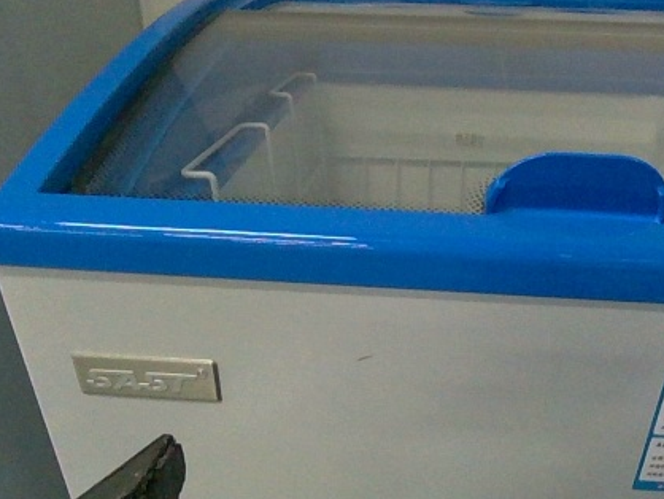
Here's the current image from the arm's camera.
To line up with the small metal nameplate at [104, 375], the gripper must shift left.
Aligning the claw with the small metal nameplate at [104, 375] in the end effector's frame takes 14 centimetres to the left and 10 centimetres down.
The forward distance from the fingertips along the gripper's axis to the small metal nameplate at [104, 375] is 17 centimetres.
